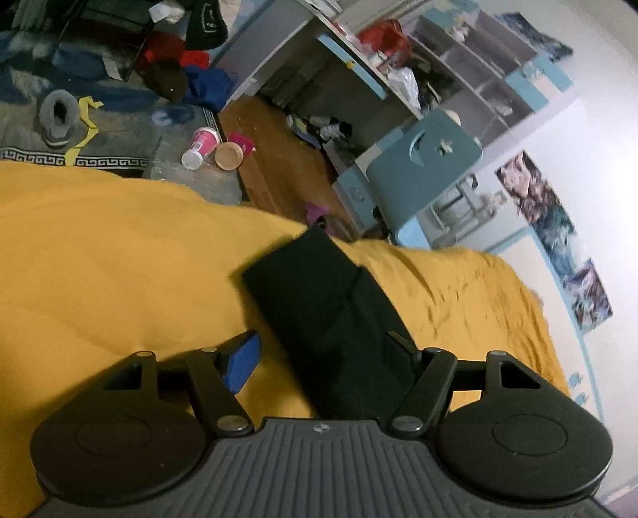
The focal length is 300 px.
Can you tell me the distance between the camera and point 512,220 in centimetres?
162.0

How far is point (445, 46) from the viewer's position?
192.1cm

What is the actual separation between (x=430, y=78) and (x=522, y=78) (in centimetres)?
84.0

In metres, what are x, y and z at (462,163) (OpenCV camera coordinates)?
(0.481, -0.351, 0.898)

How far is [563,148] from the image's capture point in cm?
139.3

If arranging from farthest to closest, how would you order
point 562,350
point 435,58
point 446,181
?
point 435,58 > point 562,350 > point 446,181

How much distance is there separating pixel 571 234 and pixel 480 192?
0.705 meters

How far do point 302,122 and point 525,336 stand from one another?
223.4 centimetres

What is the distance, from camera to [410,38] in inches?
74.57

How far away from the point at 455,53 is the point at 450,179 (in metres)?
1.935

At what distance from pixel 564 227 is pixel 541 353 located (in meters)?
0.812

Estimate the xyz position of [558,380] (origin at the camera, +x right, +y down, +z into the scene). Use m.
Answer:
(1.263, 0.613, 1.127)

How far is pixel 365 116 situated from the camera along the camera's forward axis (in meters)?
2.313

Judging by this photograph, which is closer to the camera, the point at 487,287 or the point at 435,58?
the point at 487,287

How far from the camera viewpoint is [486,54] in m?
1.717

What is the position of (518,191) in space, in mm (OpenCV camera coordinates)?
(1301, -495, 1609)

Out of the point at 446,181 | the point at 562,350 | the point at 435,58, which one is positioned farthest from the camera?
the point at 435,58

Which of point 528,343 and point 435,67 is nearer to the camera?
point 528,343

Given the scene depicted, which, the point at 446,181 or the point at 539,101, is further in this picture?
the point at 539,101

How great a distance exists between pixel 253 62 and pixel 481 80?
1750 mm

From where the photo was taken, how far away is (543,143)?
149.1 cm

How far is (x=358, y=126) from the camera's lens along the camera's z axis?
239.7 centimetres

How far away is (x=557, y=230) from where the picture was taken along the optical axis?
1406 millimetres
